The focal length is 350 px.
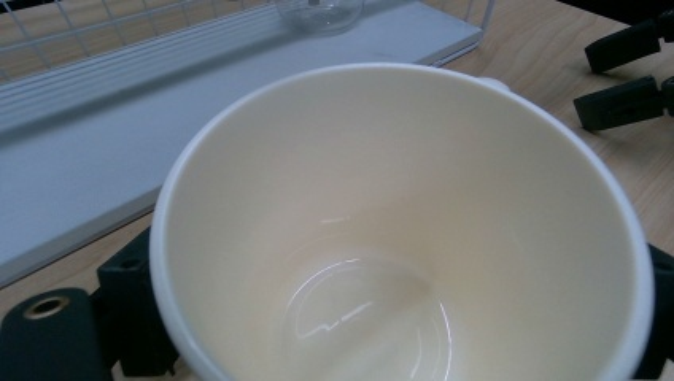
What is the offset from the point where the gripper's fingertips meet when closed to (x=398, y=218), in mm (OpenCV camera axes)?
(13, 3, 14)

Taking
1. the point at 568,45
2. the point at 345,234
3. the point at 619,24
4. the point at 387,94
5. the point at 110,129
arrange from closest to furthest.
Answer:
the point at 387,94
the point at 345,234
the point at 110,129
the point at 568,45
the point at 619,24

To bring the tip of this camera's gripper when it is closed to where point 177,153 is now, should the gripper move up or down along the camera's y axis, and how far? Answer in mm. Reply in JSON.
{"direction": "up", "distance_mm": 28}

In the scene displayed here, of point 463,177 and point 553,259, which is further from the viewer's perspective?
point 463,177

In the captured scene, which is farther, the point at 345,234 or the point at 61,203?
the point at 61,203

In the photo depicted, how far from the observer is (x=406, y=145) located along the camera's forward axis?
0.108m

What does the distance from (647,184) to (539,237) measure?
0.564 ft

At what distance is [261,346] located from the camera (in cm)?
9.9

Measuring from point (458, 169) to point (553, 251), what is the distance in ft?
0.110

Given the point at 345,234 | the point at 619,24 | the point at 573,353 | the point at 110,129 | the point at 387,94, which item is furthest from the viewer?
the point at 619,24

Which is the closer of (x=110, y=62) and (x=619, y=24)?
(x=110, y=62)

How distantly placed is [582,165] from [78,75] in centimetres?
28.8

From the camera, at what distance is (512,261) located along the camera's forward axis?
0.093 meters

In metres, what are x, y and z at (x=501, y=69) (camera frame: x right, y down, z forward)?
(0.132, -0.098, 0.275)

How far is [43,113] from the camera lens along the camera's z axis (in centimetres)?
20.7

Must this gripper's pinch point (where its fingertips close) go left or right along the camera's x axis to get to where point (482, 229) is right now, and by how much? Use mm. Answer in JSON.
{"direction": "right", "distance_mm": 33}

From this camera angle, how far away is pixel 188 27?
276 mm

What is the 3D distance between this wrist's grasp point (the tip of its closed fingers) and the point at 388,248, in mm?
30

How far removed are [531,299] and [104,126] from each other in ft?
0.746

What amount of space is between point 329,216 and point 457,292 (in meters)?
0.051

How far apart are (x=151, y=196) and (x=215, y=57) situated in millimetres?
123

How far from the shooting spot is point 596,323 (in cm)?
6.5

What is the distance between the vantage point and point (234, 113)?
3.31 inches

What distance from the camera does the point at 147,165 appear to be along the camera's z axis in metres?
0.182

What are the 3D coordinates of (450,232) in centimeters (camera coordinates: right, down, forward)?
(3.8, 1.4, 11.6)

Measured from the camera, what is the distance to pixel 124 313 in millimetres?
68

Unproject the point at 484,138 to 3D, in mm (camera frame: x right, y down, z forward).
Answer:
(40, -14, 94)
